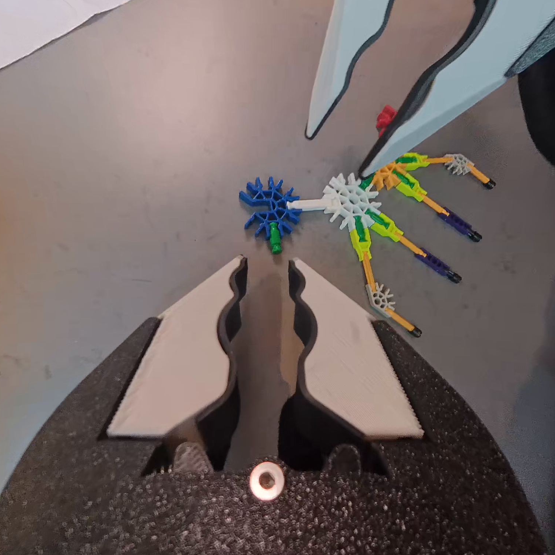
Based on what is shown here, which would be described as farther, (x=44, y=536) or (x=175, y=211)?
(x=175, y=211)

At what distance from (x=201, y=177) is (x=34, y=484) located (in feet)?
0.514

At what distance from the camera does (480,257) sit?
0.672 ft

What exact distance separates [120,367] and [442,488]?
0.077m

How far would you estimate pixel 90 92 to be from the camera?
0.174m

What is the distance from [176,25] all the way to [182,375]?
0.229 meters

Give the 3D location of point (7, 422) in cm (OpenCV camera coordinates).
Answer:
(-11.8, 6.4, 12.4)

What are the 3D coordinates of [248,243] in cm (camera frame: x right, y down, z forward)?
(-1.7, -1.9, 17.1)

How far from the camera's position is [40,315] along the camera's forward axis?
0.139 m

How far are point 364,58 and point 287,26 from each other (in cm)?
6.0

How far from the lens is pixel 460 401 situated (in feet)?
0.229

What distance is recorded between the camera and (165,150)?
0.175 meters

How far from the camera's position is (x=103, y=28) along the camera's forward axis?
187mm

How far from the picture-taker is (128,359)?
7.9 cm

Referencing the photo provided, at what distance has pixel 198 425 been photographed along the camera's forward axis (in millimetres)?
63

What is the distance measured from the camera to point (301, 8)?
228mm

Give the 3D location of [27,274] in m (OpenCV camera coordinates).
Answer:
(-0.121, -0.001, 0.142)

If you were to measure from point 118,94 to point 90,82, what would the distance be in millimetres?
16

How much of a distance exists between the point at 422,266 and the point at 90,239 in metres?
0.195
